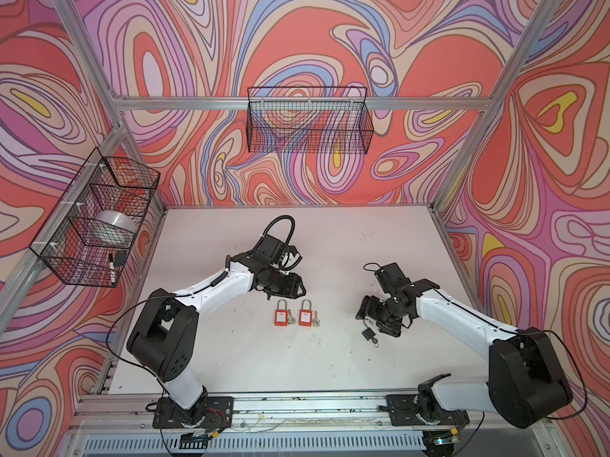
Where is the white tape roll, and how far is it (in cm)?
(109, 227), 70.4 cm
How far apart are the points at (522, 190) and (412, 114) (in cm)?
41.3
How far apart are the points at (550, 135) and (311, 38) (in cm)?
68.3
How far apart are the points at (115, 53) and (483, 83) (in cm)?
111.5
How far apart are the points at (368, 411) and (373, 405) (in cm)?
2.1
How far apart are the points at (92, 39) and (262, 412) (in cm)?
110.9
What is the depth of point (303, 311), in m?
0.919
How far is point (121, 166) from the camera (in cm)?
95.7
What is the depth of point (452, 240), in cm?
118.4
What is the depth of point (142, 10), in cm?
75.2
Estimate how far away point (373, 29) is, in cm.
80.9
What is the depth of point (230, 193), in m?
1.228
